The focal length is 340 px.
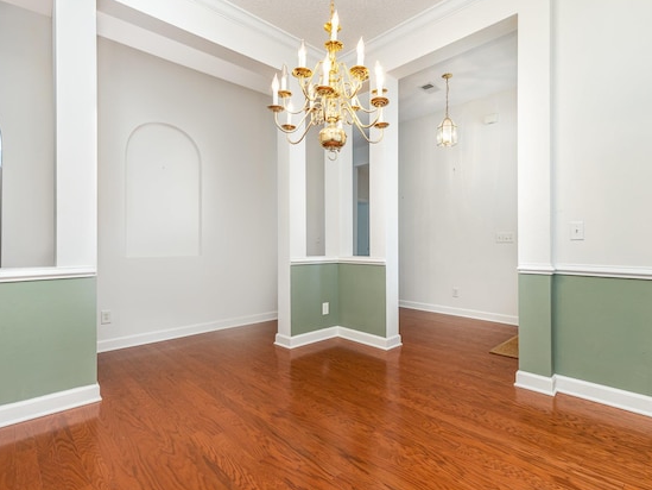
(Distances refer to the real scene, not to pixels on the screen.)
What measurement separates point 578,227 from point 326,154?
2630 mm

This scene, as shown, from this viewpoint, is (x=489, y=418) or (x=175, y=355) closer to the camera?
(x=489, y=418)

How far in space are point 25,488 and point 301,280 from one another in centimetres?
240

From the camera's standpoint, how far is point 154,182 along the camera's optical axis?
3.84 meters

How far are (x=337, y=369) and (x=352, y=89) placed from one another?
7.01 feet

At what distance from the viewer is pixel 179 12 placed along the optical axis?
2686 mm

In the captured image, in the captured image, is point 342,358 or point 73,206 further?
point 342,358

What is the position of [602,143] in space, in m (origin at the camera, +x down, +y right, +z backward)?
(-0.66, 1.82, -2.18)

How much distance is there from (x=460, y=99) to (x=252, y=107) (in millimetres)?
2775

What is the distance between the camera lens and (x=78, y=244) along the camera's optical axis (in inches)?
91.0

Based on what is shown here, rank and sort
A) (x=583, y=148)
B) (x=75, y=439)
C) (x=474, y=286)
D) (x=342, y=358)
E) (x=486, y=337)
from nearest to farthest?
(x=75, y=439), (x=583, y=148), (x=342, y=358), (x=486, y=337), (x=474, y=286)

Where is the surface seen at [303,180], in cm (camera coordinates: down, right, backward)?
(-67, -23, -359)

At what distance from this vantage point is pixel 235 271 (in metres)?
4.39

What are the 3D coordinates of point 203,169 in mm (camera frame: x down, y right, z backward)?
(-896, -1445, -4148)

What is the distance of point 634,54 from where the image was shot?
6.79 feet

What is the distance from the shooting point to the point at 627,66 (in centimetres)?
209

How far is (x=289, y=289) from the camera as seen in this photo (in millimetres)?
3525

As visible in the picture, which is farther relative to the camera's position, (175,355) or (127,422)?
(175,355)

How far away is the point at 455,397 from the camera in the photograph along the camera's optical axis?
91.1 inches

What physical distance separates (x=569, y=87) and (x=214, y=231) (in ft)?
12.1

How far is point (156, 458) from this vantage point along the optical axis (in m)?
1.73

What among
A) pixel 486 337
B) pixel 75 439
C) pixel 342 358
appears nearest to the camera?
pixel 75 439

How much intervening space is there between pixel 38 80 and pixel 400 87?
366 centimetres
